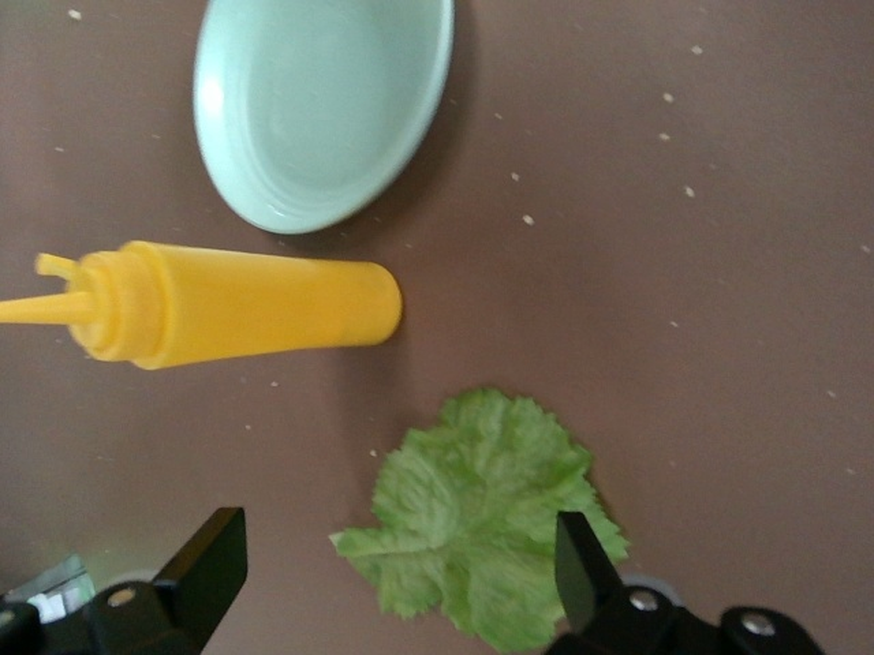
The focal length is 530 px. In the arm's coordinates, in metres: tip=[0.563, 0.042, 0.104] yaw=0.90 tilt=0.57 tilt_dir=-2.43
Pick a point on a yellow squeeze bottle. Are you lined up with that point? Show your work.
Yellow squeeze bottle: pixel (153, 306)
Going straight down, the gripper lands at: (528, 452)
Gap right in the picture ≈ -0.078 m
Gap up in the picture ≈ 0.069 m
Picture right, in the arm's axes = (cos(yaw), sin(yaw)) = (cos(0.90), sin(0.90)) = (0.622, 0.783)
Picture up, in the arm's axes = (-sin(yaw), cos(yaw)) = (-0.783, 0.622)
Move = gap right · picture right + gap up · picture up = -0.078 · (0.622, 0.783) + 0.069 · (-0.783, 0.622) = (-0.103, -0.018) m
Goal = tip + move = (0.563, 0.042) + (-0.103, -0.018) = (0.460, 0.024) m
Length of the move = √((-0.103)² + (-0.018)²) = 0.105 m
Lined up (within 0.02 m)? 0.105 ≥ 0.02, so no
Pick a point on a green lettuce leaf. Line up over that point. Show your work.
Green lettuce leaf: pixel (471, 491)
Going straight down, the gripper lands at: (528, 452)
Gap right in the picture ≈ -0.030 m
Gap up in the picture ≈ -0.022 m
Picture right, in the arm's axes = (cos(yaw), sin(yaw)) = (cos(0.90), sin(0.90)) = (0.622, 0.783)
Picture up, in the arm's axes = (-sin(yaw), cos(yaw)) = (-0.783, 0.622)
Move = gap right · picture right + gap up · picture up = -0.030 · (0.622, 0.783) + (-0.022) · (-0.783, 0.622) = (-0.001, -0.037) m
Goal = tip + move = (0.563, 0.042) + (-0.001, -0.037) = (0.562, 0.005) m
Length of the move = √((-0.001)² + (-0.037)²) = 0.037 m
Lined up to begin with (within 0.02 m)? 0.037 ≥ 0.02, so no
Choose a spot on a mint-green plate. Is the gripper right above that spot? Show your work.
Mint-green plate: pixel (317, 92)
Going straight down, the gripper lands at: (528, 452)
Gap right in the picture ≈ -0.137 m
Gap up in the picture ≈ 0.203 m
Picture right, in the arm's axes = (cos(yaw), sin(yaw)) = (cos(0.90), sin(0.90)) = (0.622, 0.783)
Picture up, in the arm's axes = (-sin(yaw), cos(yaw)) = (-0.783, 0.622)
Move = gap right · picture right + gap up · picture up = -0.137 · (0.622, 0.783) + 0.203 · (-0.783, 0.622) = (-0.244, 0.019) m
Goal = tip + move = (0.563, 0.042) + (-0.244, 0.019) = (0.319, 0.061) m
Length of the move = √((-0.244)² + 0.019²) = 0.245 m
Lined up (within 0.02 m)? 0.245 ≥ 0.02, so no
